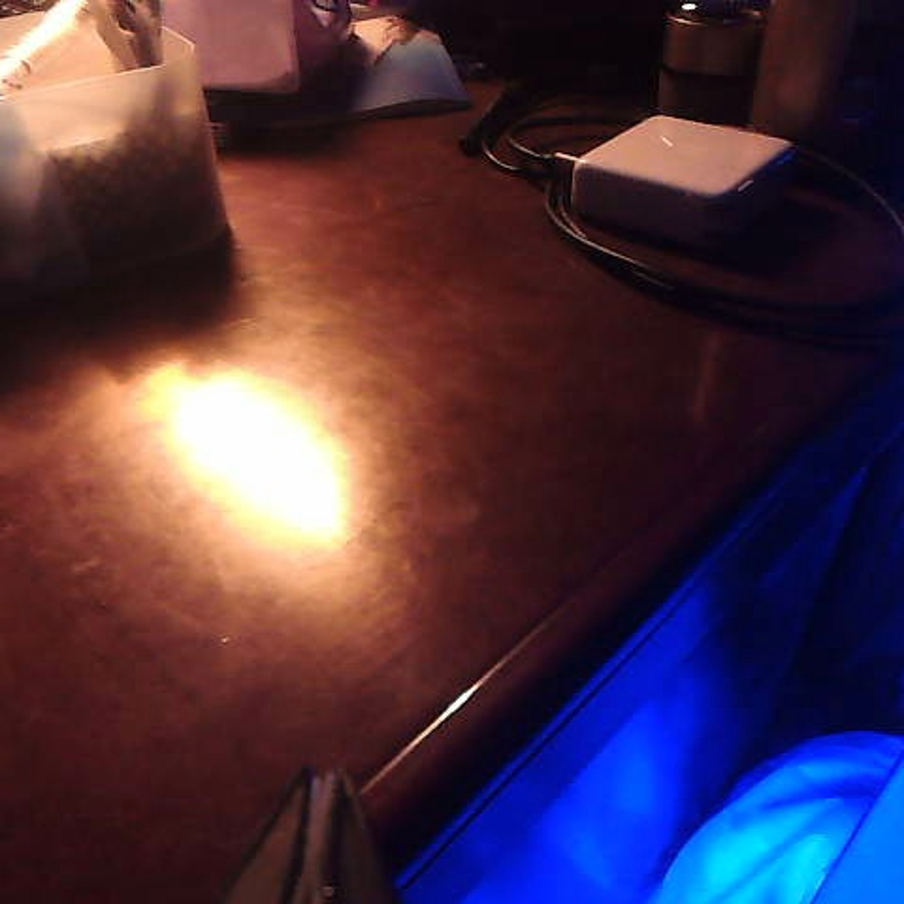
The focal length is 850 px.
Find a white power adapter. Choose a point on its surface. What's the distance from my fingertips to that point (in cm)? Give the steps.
Where the fingertips would meet: at (322, 782), depth ≈ 9.6 cm
White power adapter: at (678, 179), depth ≈ 38.9 cm
Ahead = object depth − fingertip depth = 38.9 − 9.6 = 29.3 cm
Right of the fingertips ≈ 13.4 cm
Down from the fingertips ≈ -15.9 cm
Straight-line distance = √(ahead² + right² + down²) = √(29.3² + 13.4² + (-15.9)²) = 35.9 cm
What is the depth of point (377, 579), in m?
0.25
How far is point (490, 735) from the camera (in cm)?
20.9
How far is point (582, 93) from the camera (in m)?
0.57
